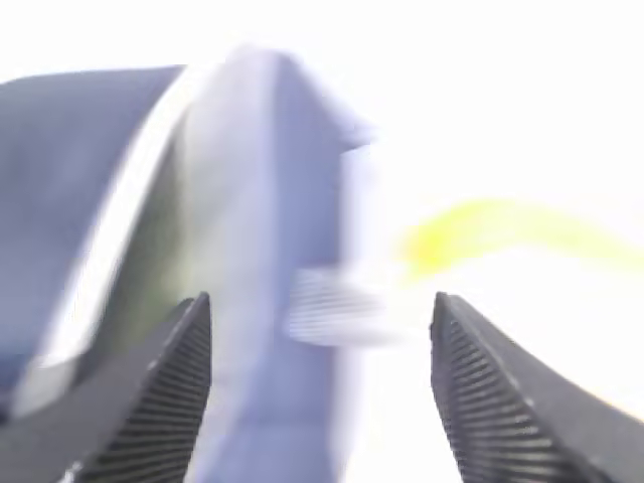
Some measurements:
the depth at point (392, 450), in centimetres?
Close to 26.6 centimetres.
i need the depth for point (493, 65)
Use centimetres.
It's roughly 22.3 centimetres from the lens.
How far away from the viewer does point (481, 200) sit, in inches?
9.0 inches.
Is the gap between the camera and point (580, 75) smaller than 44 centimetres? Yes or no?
yes
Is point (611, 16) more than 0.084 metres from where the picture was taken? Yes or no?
yes
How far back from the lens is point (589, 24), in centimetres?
It's 19.9 centimetres away.
